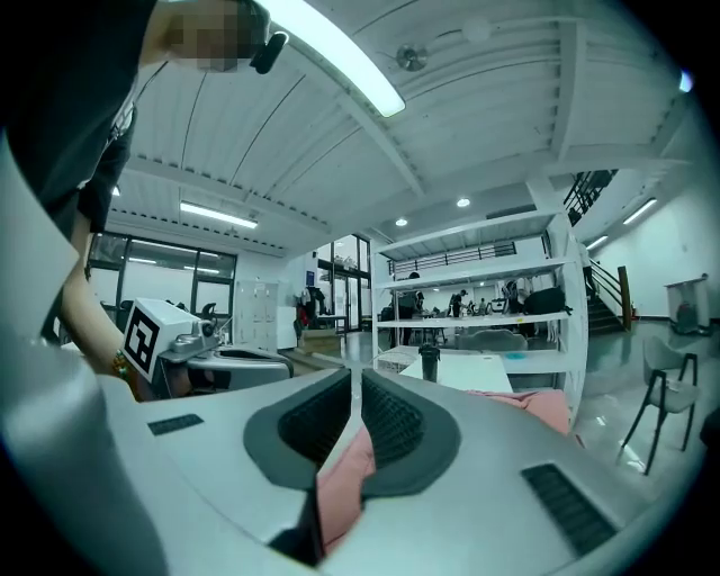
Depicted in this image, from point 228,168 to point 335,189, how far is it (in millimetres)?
1556

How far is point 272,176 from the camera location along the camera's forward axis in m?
1.98

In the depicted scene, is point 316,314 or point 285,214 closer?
point 285,214

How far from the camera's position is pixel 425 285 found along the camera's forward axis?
1879 mm

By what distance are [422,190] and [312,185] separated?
1596 mm

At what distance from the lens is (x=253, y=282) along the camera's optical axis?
11.972 ft

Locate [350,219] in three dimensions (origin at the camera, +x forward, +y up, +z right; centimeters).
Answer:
(317.9, 128.2, -12.7)

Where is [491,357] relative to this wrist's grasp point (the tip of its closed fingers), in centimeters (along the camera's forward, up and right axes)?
(93.9, -48.8, 102.5)

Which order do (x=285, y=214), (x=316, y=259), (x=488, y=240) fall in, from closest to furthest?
(x=488, y=240)
(x=285, y=214)
(x=316, y=259)

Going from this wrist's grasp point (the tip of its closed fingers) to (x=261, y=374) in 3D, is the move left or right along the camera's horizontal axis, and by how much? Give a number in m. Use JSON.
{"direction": "left", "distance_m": 0.089}

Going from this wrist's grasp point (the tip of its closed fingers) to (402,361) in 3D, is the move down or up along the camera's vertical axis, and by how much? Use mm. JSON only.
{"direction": "down", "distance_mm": 698}

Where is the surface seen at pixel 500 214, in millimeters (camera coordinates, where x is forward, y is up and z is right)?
(5548, 2979, 5933)

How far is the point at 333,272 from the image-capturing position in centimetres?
632.7

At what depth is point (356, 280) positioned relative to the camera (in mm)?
7405

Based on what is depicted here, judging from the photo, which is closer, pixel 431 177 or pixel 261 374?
pixel 261 374

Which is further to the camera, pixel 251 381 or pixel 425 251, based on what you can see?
pixel 425 251

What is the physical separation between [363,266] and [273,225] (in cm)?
471.2

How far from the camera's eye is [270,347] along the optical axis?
12.148ft

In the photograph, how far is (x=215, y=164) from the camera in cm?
154.6

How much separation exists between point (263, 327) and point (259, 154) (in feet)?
11.34

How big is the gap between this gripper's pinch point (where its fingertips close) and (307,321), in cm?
465.7

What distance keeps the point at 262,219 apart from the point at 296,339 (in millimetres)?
3039

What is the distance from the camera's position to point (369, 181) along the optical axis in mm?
2252

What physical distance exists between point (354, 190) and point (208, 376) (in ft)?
9.20

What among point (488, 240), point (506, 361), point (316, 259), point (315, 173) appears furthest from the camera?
point (316, 259)

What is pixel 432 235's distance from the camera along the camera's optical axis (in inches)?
63.66

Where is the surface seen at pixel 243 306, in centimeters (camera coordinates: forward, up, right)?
(340.4, -46.0, -253.8)
